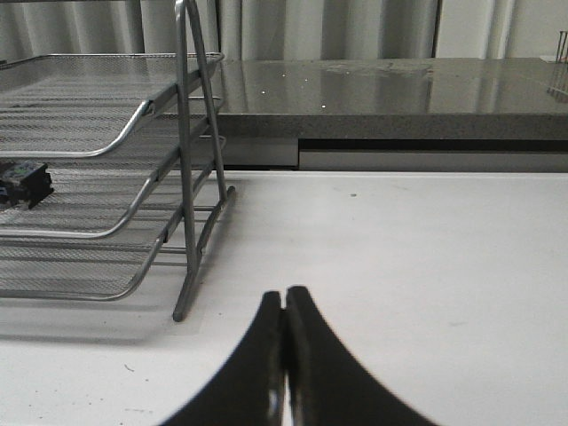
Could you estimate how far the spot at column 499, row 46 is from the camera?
111.3 centimetres
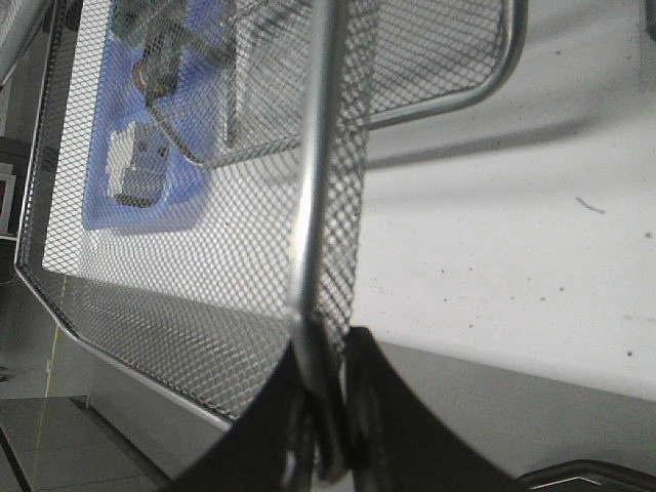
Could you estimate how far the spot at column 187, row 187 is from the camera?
30.3 centimetres
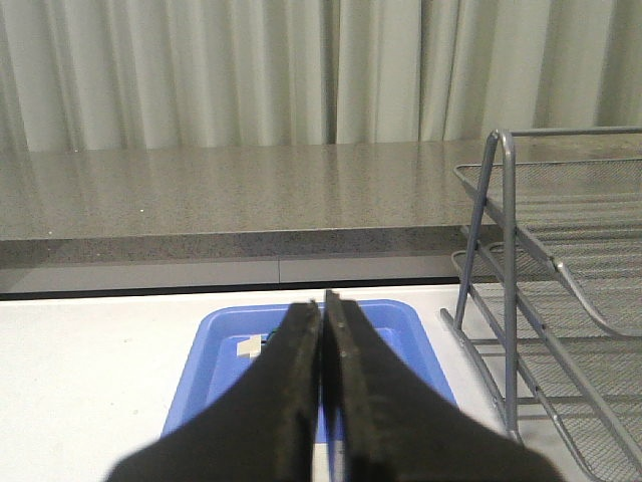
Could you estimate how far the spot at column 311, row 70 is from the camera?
116.3 centimetres
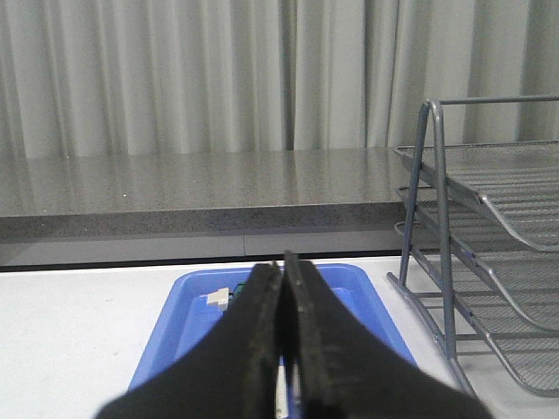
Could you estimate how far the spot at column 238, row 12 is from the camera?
115.2 centimetres
